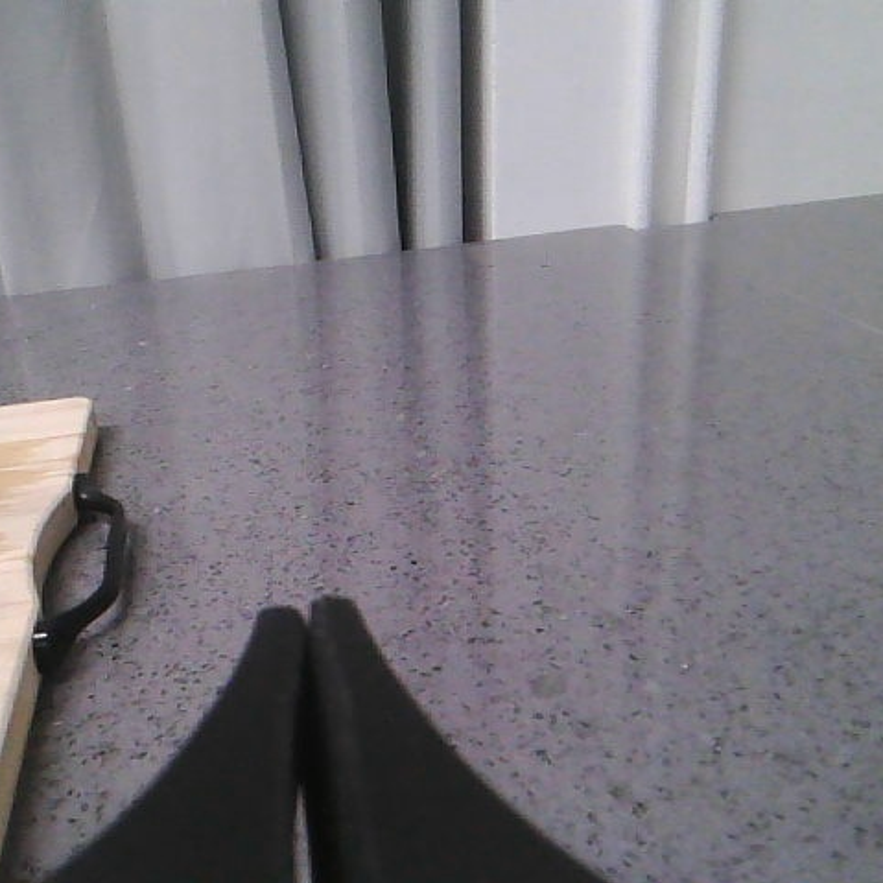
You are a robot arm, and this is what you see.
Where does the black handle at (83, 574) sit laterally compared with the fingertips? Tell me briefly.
About 7.9 centimetres to the left, I think.
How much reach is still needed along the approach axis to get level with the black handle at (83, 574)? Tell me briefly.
Around 18.2 centimetres to go.
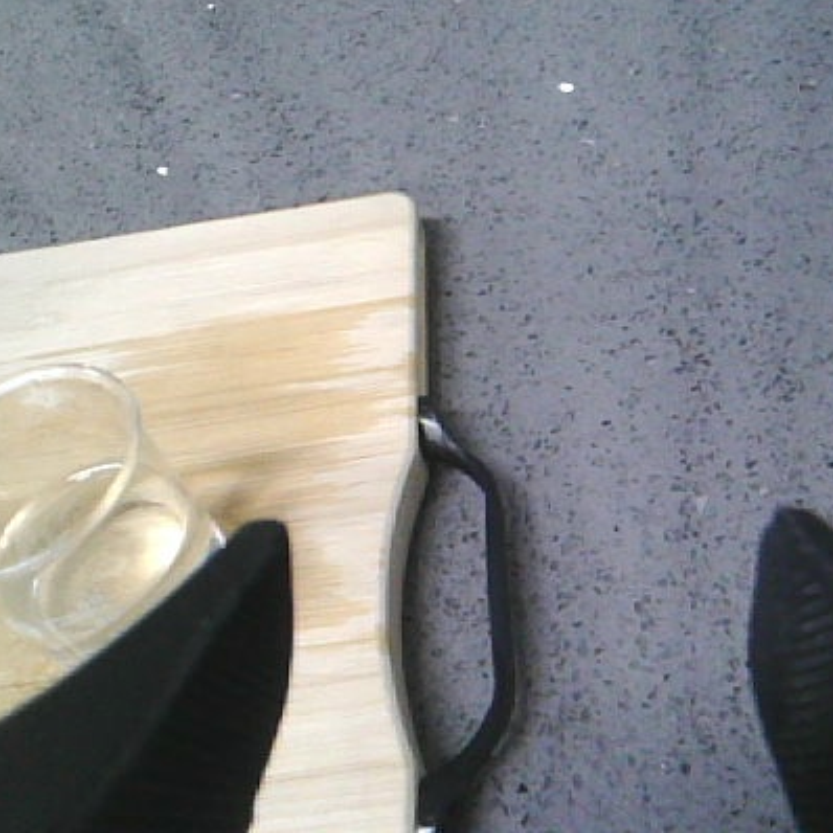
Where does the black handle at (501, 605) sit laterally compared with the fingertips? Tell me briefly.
About 0.7 centimetres to the left, I think.
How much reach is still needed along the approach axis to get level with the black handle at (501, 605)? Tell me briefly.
Around 9.9 centimetres to go.
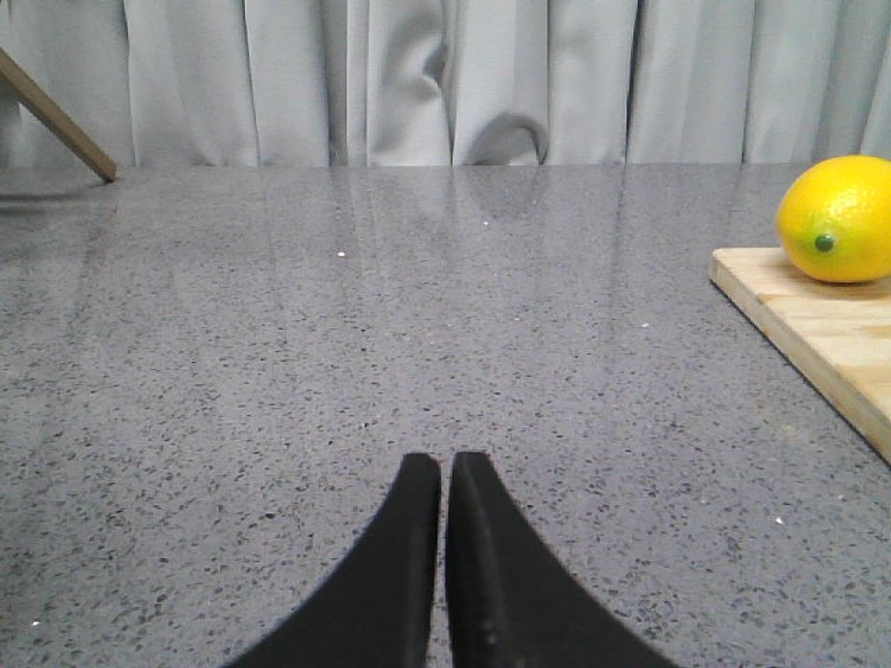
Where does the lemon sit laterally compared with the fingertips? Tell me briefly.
About 19.1 centimetres to the right, I think.
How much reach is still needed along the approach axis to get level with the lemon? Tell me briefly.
Around 22.6 centimetres to go.
